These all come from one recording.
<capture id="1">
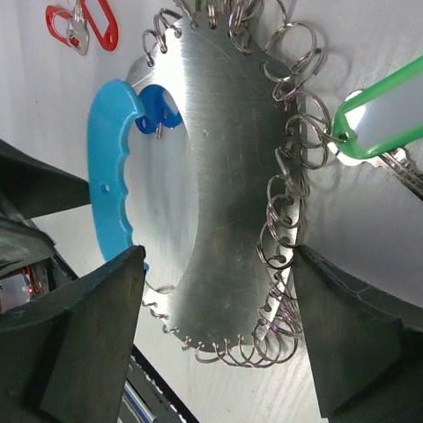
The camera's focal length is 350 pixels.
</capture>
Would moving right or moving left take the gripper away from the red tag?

right

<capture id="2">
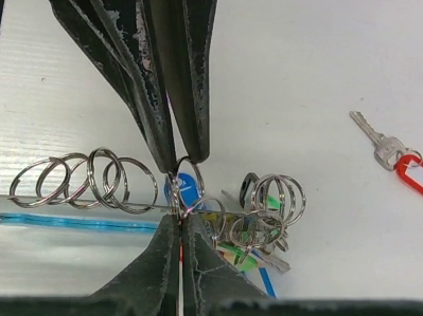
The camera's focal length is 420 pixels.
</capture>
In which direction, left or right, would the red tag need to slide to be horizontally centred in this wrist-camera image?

left

